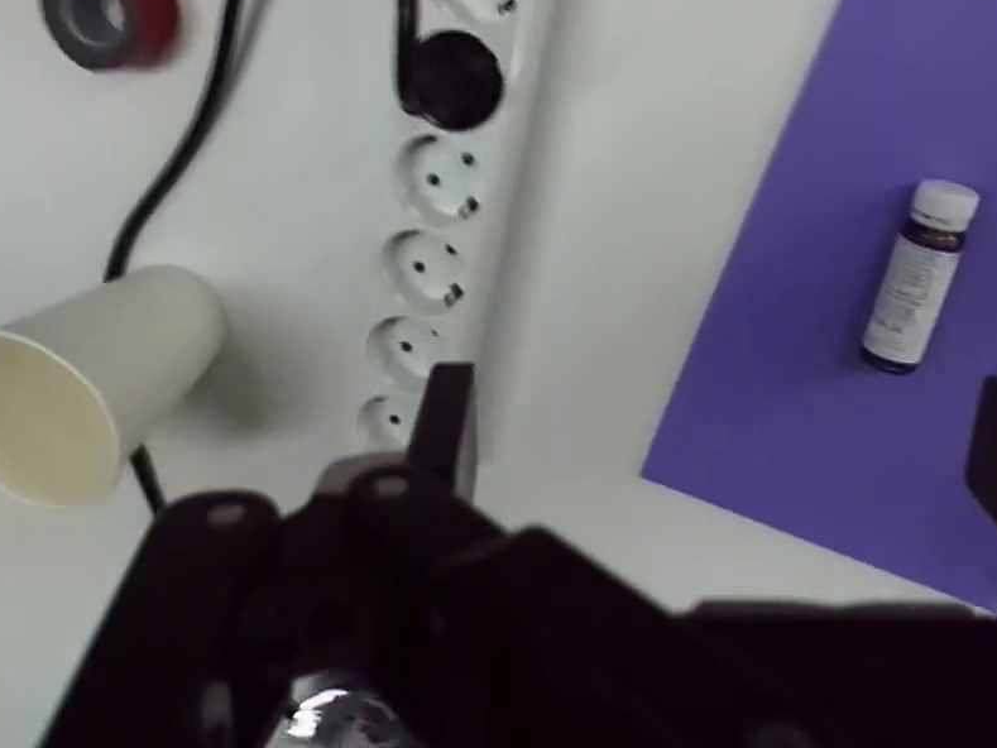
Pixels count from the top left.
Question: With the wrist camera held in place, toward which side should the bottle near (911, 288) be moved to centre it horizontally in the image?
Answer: left

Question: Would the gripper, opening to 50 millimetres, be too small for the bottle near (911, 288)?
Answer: no

